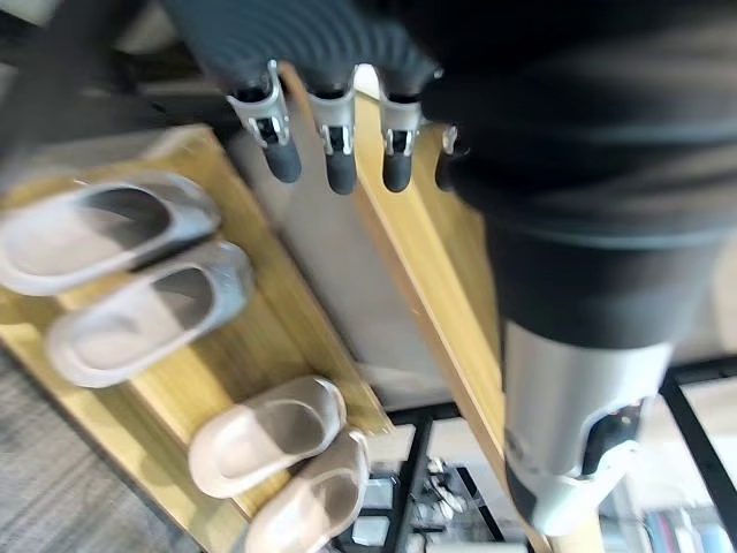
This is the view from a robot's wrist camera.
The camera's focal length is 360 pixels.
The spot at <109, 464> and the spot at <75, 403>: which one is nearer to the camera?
the spot at <75, 403>
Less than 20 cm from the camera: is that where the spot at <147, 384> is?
nope
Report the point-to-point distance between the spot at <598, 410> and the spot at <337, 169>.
Around 14.6 cm, point to point.
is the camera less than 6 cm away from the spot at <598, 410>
nope
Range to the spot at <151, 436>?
That's 56.9 cm.
